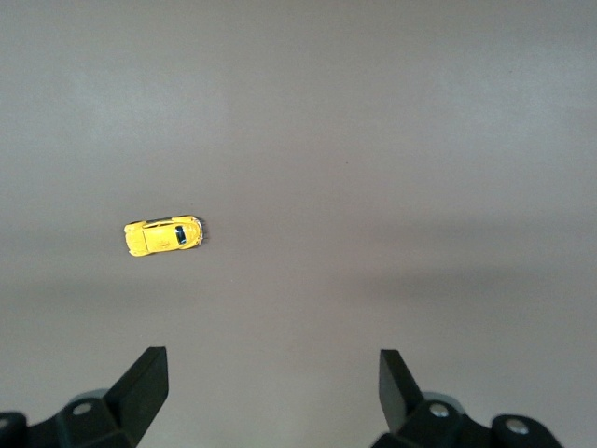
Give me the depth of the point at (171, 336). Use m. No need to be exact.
0.56 meters
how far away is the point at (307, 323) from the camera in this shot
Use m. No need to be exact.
0.55 meters
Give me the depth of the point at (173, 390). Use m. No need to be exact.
0.57 meters
